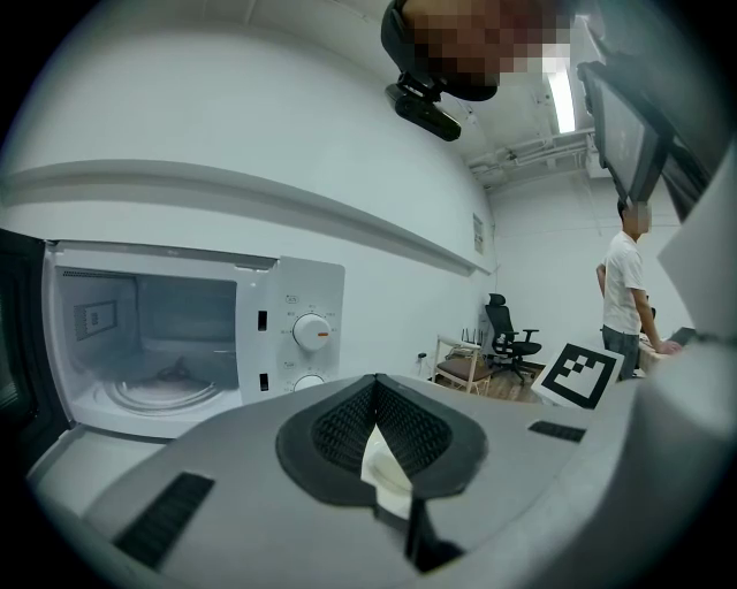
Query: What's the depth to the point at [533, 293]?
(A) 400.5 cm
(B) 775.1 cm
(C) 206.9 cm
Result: C
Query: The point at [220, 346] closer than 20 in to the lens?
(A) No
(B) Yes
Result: B
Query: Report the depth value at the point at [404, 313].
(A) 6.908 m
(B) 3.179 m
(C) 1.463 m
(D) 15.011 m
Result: C
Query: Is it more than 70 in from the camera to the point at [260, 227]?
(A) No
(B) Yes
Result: A
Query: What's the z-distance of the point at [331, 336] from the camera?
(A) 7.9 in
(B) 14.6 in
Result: A
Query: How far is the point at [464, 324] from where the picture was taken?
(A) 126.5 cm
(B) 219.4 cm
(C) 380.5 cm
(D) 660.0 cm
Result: B
